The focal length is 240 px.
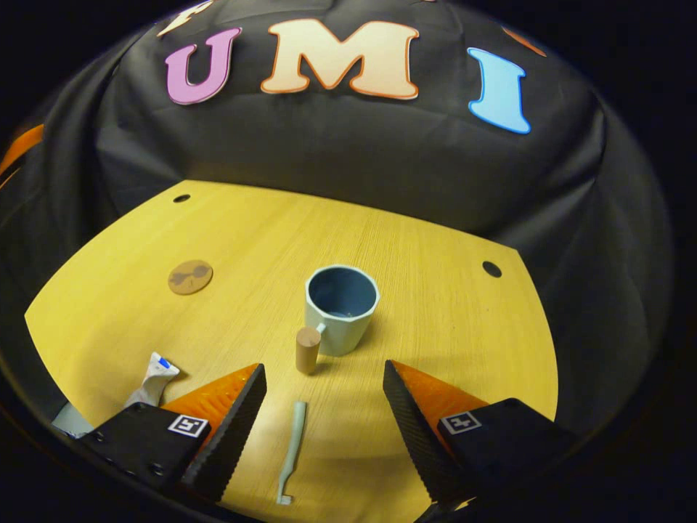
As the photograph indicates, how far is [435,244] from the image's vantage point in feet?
1.733

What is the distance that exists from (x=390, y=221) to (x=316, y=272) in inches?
14.69

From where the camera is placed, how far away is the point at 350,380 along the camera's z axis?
0.246 m

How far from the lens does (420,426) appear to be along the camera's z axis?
7.0 cm

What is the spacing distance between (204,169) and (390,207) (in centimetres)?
56.0

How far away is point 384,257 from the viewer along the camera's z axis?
1.500 feet

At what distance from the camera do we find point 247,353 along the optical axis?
249mm

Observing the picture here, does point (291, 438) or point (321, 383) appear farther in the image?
point (321, 383)

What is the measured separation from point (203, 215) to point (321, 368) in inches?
18.64

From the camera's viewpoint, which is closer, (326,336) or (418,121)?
(326,336)

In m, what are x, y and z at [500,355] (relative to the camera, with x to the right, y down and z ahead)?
(0.255, 0.170, 0.294)

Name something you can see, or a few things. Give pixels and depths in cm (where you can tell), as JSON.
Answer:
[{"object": "desktop", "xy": [428, 240], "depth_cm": 53.7}, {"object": "toothbrush", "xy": [292, 452]}, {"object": "cup", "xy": [340, 309], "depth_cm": 30.7}]

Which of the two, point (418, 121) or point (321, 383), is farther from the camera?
point (418, 121)

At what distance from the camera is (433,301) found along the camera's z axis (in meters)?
0.373

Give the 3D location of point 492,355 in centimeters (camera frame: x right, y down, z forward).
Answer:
(23.6, 16.7, 29.4)

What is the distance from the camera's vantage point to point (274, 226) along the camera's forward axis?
47.8cm

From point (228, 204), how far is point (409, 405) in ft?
1.977

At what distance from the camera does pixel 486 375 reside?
0.862ft
